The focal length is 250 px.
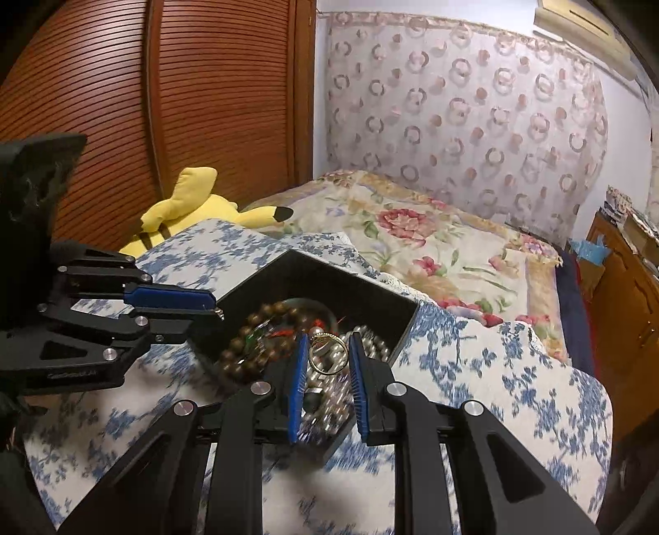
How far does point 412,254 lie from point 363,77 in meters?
1.69

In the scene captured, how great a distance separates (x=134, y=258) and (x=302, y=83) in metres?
1.43

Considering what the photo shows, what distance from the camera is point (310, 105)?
1750 millimetres

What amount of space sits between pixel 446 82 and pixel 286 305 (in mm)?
1971

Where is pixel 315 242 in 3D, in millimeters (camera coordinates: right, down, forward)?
(-36, -104, 738)

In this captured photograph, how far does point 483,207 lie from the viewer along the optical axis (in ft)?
5.39

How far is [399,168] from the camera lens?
6.128 ft

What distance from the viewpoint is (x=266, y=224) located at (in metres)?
0.70

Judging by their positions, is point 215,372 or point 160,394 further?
point 160,394

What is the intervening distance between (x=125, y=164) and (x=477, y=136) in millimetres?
2028

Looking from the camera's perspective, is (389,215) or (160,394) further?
(389,215)

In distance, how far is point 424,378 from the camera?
7.54 inches

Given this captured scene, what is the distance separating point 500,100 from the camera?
1.12m

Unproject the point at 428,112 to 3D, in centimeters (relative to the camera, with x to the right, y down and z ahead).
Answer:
(74.5, -122.2, 148.5)

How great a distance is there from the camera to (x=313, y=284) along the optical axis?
0.771ft

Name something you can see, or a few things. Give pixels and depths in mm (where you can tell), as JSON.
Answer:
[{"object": "gold ring", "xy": [328, 354]}, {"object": "box", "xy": [358, 288], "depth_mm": 207}, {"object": "slatted wardrobe", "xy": [185, 103], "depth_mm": 624}]

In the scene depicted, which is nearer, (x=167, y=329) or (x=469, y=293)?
(x=167, y=329)

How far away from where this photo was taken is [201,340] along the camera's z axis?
174mm
